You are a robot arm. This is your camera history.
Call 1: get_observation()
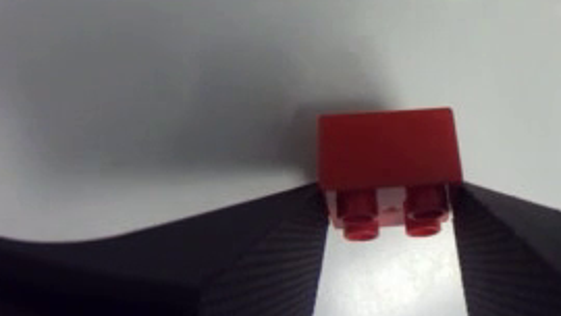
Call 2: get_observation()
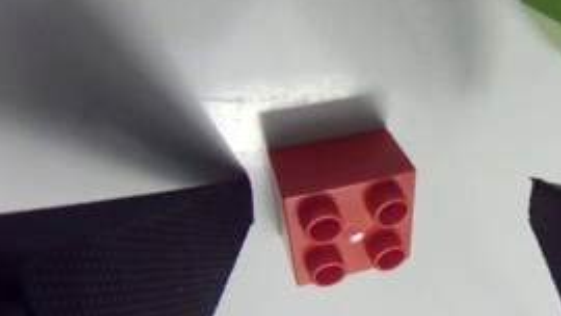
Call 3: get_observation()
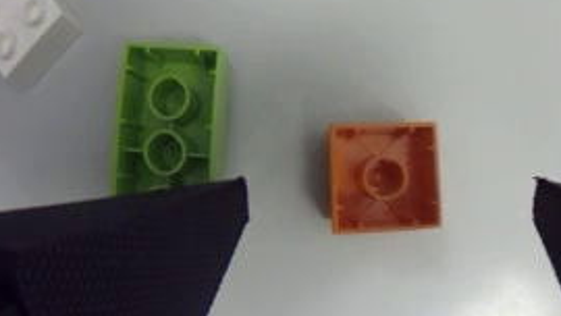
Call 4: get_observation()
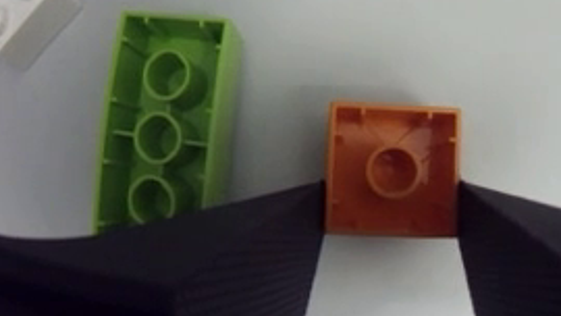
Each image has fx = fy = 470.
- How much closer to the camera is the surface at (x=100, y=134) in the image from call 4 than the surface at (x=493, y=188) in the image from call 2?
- 26 mm.
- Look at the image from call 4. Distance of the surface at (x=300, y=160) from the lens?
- About 134 mm.
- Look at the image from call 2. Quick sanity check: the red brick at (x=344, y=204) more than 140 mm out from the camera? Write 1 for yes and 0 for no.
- 0
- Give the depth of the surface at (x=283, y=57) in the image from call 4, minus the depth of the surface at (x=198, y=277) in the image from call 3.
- 37 mm.
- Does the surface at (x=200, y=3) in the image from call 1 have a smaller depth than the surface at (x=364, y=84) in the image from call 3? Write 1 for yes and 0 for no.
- 1
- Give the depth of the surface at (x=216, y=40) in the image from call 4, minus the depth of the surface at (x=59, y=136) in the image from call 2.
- 21 mm.
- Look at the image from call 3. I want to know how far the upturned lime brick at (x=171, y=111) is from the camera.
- About 147 mm.
